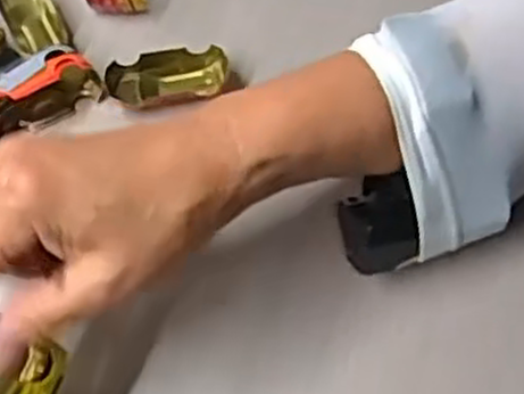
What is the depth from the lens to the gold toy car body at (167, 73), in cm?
47.3
